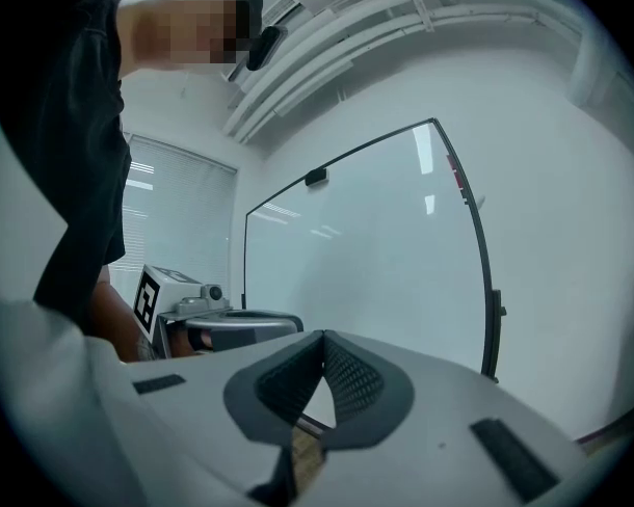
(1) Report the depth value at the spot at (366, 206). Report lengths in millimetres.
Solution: Its depth is about 523 millimetres.
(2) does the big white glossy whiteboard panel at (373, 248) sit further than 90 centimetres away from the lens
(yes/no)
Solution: no
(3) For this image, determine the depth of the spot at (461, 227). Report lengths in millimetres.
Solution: Close to 329 millimetres.
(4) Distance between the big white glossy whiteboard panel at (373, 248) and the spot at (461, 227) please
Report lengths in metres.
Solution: Approximately 0.270 metres.
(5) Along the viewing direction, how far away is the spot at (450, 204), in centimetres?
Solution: It's roughly 35.0 centimetres from the lens.
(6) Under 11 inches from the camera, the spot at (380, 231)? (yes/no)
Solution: no
